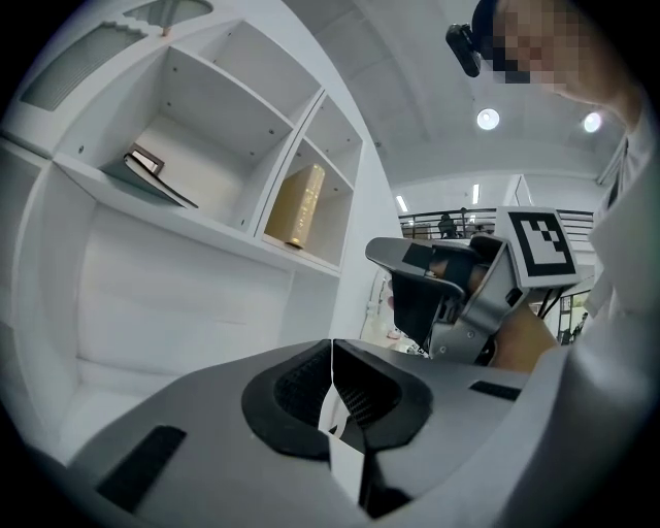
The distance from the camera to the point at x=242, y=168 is 44.7 centimetres.
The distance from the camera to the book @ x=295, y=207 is 34.2 centimetres.
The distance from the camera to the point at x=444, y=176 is 354.4 centimetres.
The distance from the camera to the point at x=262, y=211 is 28.5 centimetres.
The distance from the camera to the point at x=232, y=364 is 6.3 centimetres.
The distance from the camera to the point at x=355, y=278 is 101.2 centimetres.
